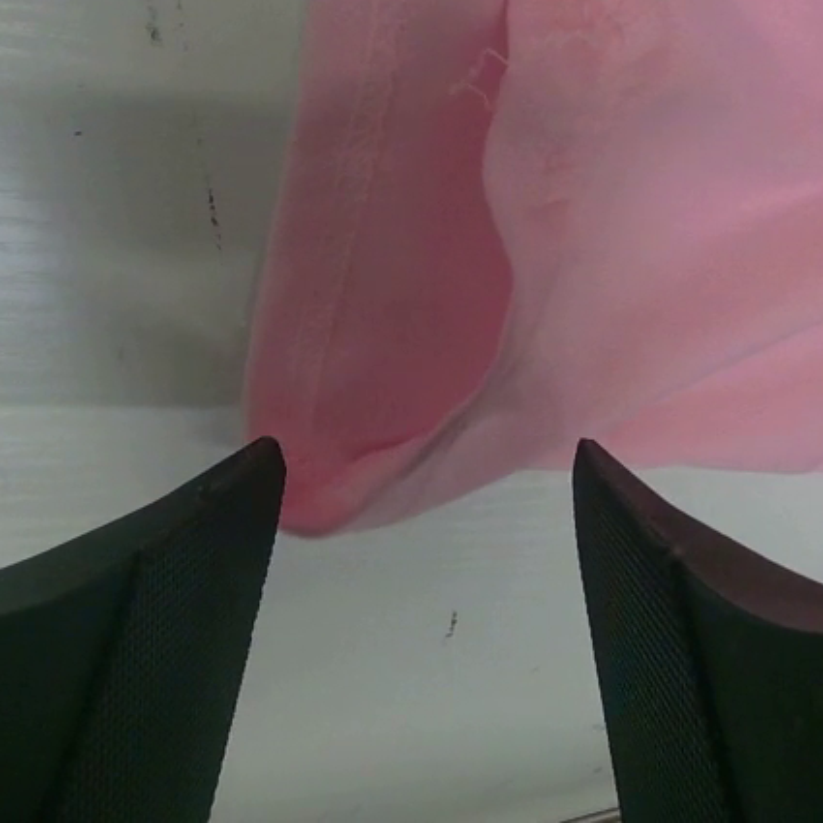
How far apart are the jaw tips and the pink cloth at pixel x=744, y=221 in inches? ~3.3 inches
